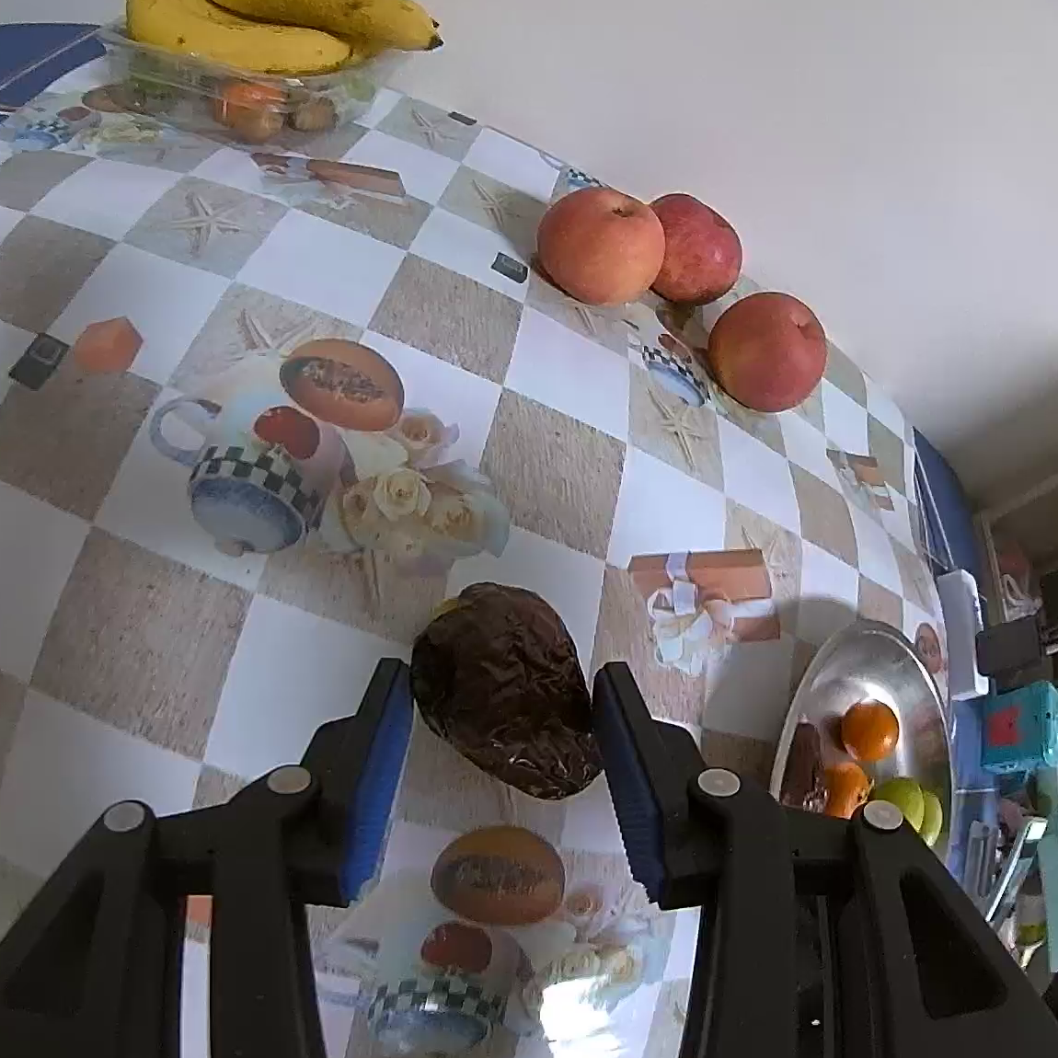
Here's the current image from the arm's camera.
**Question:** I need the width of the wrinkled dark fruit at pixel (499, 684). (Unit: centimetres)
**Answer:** 3.5 cm.

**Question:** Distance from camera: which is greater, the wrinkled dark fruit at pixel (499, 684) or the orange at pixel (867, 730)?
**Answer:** The orange.

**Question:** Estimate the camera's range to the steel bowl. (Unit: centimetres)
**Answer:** 28.6 cm.

